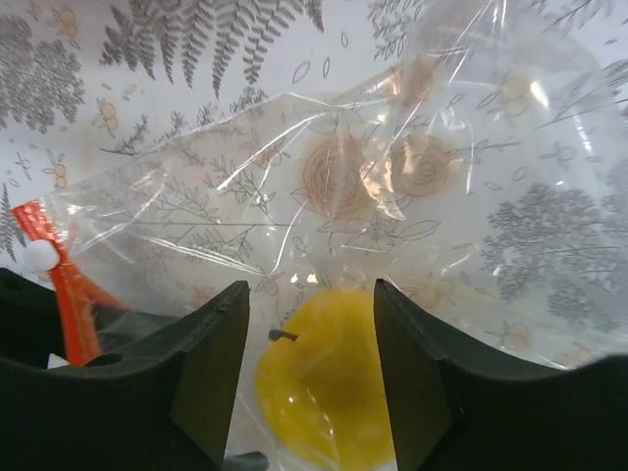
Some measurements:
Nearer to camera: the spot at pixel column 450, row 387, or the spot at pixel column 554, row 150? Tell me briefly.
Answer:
The spot at pixel column 450, row 387, it seems.
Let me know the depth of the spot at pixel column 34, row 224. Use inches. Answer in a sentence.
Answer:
The depth is 6.1 inches.
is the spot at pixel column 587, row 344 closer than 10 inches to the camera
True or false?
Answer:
true
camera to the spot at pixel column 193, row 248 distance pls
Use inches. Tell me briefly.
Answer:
Roughly 9.5 inches from the viewpoint.
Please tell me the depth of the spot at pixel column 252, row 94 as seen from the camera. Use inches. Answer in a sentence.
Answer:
It's roughly 8.1 inches from the lens.
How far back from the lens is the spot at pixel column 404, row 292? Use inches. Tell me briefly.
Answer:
8.1 inches from the camera.
